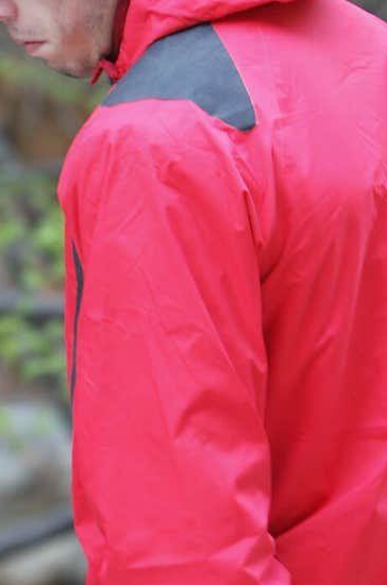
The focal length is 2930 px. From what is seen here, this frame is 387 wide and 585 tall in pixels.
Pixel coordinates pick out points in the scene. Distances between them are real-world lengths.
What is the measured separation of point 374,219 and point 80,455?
1.07 ft

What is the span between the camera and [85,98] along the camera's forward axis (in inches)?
710

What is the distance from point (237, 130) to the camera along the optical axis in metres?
2.41

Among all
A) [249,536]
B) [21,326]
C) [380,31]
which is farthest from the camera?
[21,326]

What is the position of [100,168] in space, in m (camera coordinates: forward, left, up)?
(2.45, 0.08, 0.10)

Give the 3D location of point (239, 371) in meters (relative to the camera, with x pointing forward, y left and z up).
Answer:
(2.38, -0.04, -0.06)

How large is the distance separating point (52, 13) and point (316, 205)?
0.48 metres

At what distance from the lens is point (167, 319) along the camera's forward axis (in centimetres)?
236

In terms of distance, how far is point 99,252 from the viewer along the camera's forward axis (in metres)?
2.46

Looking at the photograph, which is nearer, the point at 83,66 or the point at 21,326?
the point at 83,66

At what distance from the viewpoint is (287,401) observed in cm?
252

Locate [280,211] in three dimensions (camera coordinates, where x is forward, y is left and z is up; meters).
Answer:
(2.42, -0.07, 0.07)

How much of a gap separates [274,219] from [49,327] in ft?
18.8

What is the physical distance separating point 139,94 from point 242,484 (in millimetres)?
361

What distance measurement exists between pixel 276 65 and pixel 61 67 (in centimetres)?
45

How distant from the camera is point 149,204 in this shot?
7.78ft

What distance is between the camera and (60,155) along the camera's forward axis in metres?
22.4

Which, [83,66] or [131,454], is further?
[83,66]

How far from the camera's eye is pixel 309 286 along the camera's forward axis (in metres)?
2.45

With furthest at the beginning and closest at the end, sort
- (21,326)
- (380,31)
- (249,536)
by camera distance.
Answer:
1. (21,326)
2. (380,31)
3. (249,536)

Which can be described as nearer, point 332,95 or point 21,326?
point 332,95

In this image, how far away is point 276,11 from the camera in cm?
269

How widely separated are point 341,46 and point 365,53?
31 mm
